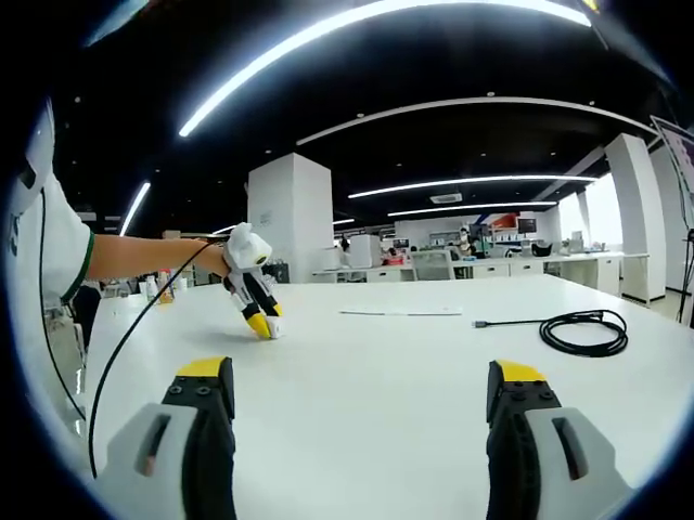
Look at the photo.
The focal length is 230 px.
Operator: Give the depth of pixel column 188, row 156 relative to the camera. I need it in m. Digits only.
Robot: 2.49
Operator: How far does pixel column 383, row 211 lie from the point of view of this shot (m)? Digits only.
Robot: 5.39
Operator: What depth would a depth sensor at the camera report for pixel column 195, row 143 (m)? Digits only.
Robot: 2.27
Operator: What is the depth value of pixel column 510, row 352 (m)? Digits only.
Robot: 0.23
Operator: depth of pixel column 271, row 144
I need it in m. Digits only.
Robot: 2.85
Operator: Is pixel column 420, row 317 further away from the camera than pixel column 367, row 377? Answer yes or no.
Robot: yes
